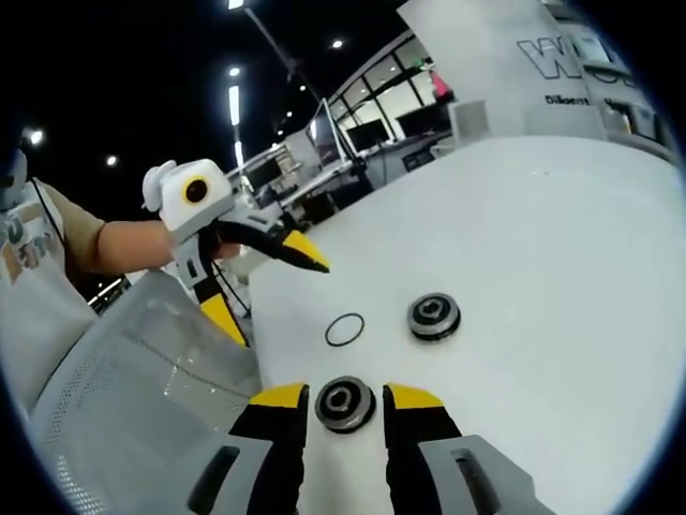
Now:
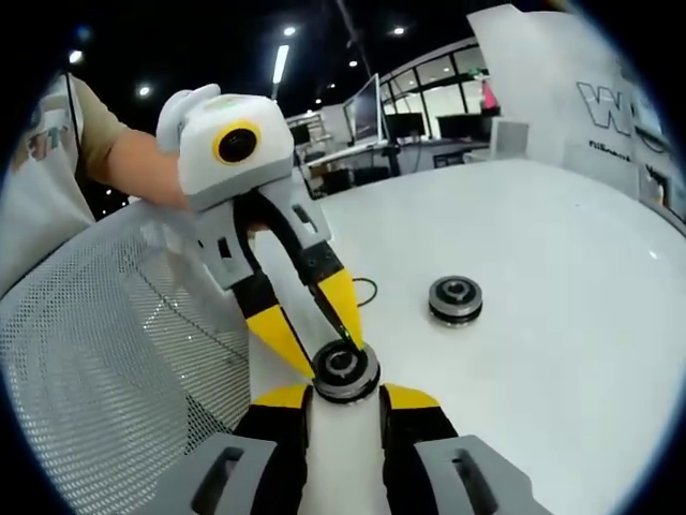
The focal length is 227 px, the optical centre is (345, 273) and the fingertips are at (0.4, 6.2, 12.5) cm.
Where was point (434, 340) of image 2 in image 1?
[422, 358]
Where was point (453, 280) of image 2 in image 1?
[428, 299]
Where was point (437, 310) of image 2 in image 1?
[418, 333]
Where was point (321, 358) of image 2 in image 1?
[322, 399]
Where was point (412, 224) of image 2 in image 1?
[387, 245]
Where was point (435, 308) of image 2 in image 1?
[416, 331]
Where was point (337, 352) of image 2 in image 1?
[334, 390]
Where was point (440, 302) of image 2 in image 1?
[418, 325]
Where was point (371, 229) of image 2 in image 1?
[351, 258]
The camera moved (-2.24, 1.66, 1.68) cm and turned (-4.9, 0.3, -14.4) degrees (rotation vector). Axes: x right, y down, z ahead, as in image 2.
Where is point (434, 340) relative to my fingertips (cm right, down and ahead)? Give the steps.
Match in image 1: (422, 358)
Lens distortion: too large to triangulate
Estimated depth ≈ 14.5 cm
Right of the camera ≈ 6.2 cm
Down from the camera ≈ 4.7 cm
Offset = (right, down, depth) − fingertips = (6.2, 4.7, 14.5) − (0.4, 6.2, 12.5) = (5.8, -1.5, 2.0) cm
Between the fingers? no
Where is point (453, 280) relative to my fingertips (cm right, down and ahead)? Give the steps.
Match in image 1: (428, 299)
Lens distortion: too large to triangulate
Estimated depth ≈ 16.1 cm
Right of the camera ≈ 8.4 cm
Down from the camera ≈ 0.6 cm
Offset = (right, down, depth) − fingertips = (8.4, 0.6, 16.1) − (0.4, 6.2, 12.5) = (8.0, -5.6, 3.6) cm
Between the fingers? no
